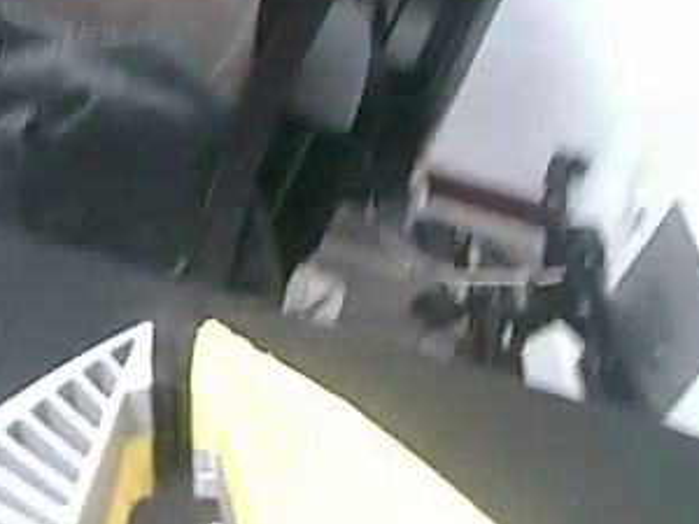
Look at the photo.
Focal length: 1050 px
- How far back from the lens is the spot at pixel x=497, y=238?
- 6.8 feet
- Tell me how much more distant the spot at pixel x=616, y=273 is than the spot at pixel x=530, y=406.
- 3.7 feet
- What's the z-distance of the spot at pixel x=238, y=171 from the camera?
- 3.0 feet
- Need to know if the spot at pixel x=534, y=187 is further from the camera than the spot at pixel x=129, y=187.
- Yep
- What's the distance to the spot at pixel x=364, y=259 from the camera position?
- 6.6 feet
